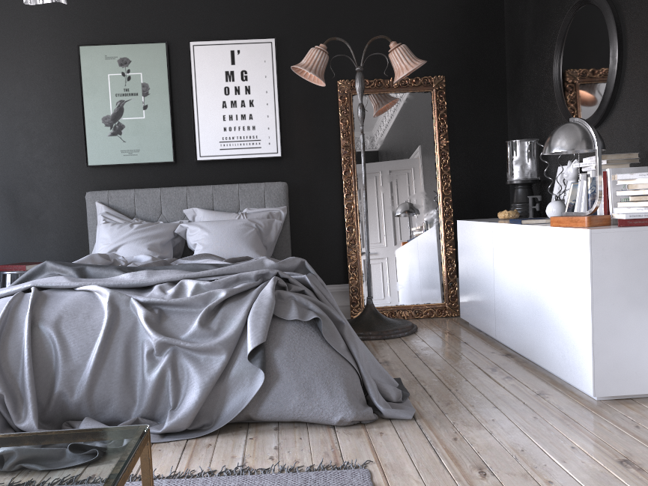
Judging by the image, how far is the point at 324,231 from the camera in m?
6.14

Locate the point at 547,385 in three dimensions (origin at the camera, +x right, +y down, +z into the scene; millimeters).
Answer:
(1253, 797, 3739)

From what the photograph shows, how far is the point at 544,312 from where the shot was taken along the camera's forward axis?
3.91 metres

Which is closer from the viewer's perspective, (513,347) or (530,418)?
(530,418)

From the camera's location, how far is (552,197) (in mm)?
5110

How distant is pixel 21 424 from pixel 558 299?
9.28ft

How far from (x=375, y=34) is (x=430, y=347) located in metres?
2.95

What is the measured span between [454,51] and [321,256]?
88.2 inches

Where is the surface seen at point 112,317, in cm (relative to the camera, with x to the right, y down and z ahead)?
(-108, 38, 336)

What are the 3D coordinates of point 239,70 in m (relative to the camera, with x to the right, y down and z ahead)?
(-0.76, -1.55, 5.96)

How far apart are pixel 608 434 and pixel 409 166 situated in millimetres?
3523

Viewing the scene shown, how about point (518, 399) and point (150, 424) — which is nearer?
point (150, 424)

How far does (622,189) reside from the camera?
3.68 meters

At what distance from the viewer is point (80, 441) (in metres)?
1.48

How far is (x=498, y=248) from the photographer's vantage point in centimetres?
465

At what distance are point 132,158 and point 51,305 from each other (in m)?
2.73

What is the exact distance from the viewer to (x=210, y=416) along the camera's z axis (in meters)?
3.23

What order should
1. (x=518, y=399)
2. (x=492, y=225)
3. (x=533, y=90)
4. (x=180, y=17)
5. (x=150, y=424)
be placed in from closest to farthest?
(x=150, y=424) < (x=518, y=399) < (x=492, y=225) < (x=533, y=90) < (x=180, y=17)

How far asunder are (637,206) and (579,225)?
294 millimetres

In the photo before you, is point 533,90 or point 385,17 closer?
point 533,90

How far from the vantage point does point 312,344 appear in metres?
3.35

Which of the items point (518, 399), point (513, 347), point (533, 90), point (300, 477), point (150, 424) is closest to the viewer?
point (300, 477)

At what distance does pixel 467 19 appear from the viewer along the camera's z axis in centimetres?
613
